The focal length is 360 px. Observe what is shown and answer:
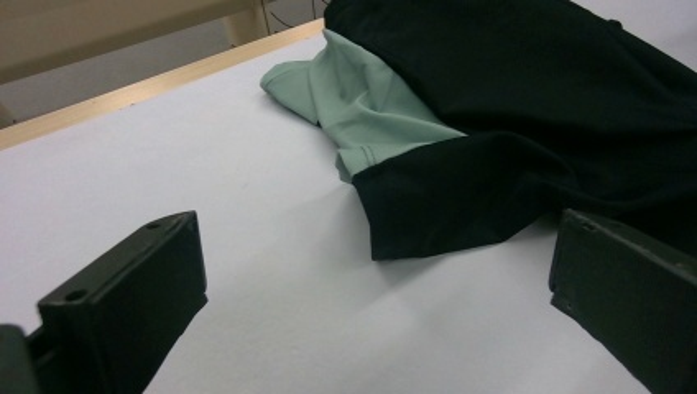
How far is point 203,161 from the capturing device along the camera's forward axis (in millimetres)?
268

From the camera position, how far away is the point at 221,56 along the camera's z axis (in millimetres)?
458

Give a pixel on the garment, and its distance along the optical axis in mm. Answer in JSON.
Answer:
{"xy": [461, 197], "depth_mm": 204}

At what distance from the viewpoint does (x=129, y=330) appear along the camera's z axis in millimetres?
64

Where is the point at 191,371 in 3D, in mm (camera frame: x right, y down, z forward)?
(-71, 79, 161)

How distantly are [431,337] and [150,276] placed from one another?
13.1cm

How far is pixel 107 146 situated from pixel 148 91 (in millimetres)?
131

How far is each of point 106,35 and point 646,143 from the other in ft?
5.426

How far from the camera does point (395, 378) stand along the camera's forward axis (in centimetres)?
15.3

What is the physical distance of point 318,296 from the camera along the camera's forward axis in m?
0.183

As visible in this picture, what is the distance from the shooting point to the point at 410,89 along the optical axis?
283 millimetres

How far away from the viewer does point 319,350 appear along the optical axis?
16.4cm

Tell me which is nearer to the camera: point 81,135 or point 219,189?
point 219,189

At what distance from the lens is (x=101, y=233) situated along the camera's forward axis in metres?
0.226

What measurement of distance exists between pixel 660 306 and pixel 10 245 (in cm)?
31.6

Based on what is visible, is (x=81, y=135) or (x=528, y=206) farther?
(x=81, y=135)

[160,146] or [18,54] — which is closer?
[160,146]

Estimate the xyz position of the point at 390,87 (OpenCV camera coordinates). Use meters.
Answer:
(0.033, -0.086, 0.280)
